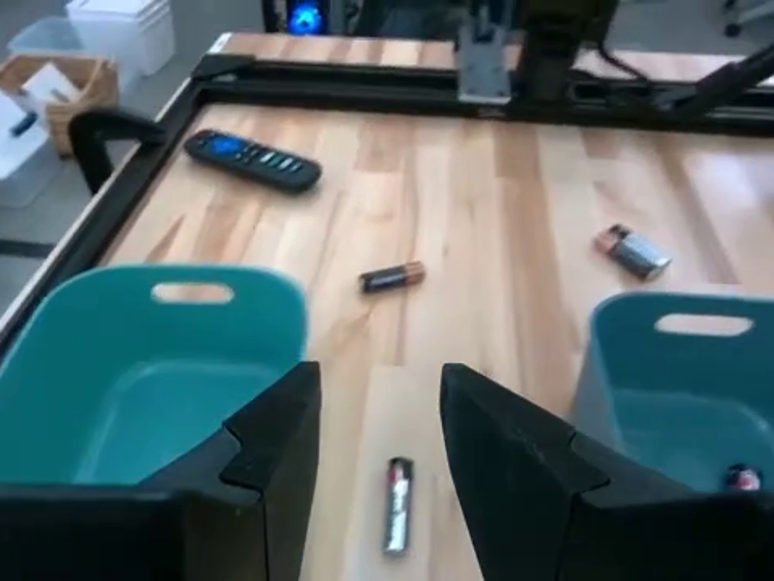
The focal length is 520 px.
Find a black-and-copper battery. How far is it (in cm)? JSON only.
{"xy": [623, 244], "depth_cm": 40.1}
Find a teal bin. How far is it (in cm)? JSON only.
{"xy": [134, 365], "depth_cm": 33.6}
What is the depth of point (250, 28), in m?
2.820
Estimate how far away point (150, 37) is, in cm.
237.3
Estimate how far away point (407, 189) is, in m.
0.474
